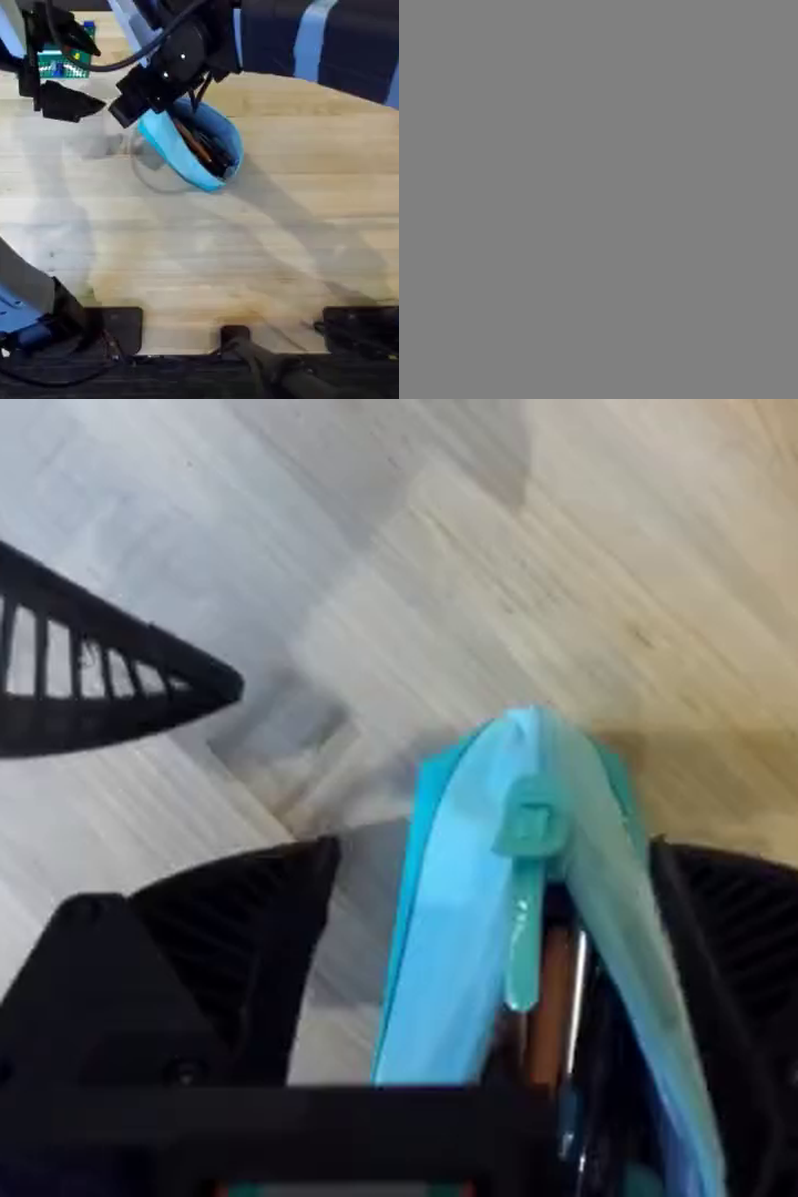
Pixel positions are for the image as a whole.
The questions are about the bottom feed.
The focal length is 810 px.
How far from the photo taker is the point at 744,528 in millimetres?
289

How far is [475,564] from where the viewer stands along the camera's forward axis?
0.300 metres

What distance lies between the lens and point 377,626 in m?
0.304

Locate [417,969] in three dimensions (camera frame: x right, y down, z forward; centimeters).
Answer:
(0.6, 5.4, 25.8)

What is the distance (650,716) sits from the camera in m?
0.293

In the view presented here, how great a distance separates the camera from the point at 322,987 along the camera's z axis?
30.7 centimetres

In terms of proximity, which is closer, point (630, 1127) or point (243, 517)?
point (630, 1127)

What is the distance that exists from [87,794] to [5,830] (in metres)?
0.033

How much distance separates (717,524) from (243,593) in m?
0.179

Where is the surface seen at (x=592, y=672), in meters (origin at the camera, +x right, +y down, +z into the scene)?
(0.072, -0.047, 0.295)

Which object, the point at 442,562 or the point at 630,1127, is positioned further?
the point at 442,562

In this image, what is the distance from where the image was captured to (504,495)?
299 millimetres

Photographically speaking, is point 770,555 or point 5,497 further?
point 5,497

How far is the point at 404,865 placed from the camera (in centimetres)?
29.0

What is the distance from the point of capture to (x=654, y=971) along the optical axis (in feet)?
0.706

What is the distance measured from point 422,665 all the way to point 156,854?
0.121 metres

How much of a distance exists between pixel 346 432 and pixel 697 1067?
249 mm

